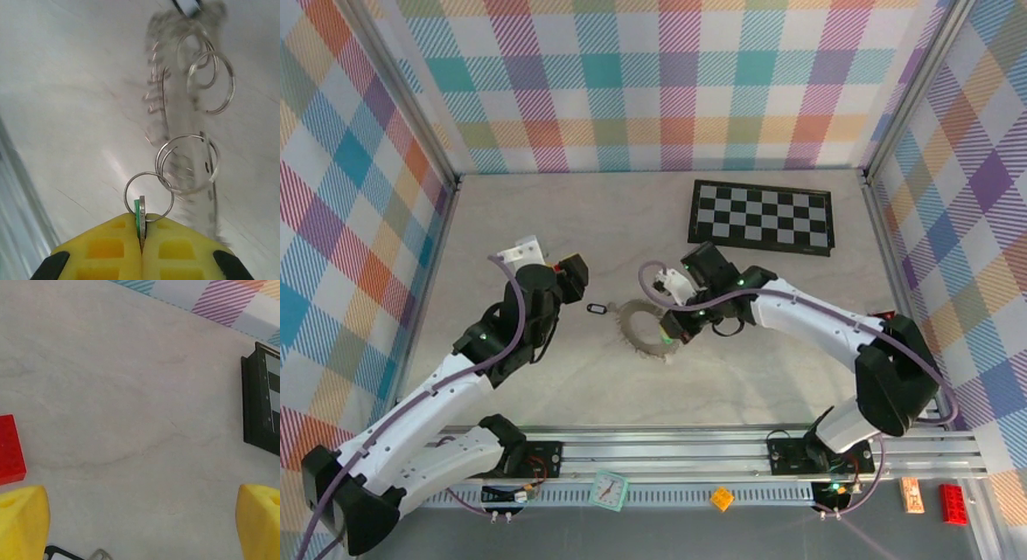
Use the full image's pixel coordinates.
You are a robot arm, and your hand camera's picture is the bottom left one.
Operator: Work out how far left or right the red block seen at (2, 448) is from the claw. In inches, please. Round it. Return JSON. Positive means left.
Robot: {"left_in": 5}
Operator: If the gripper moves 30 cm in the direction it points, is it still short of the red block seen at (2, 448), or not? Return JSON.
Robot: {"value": false}
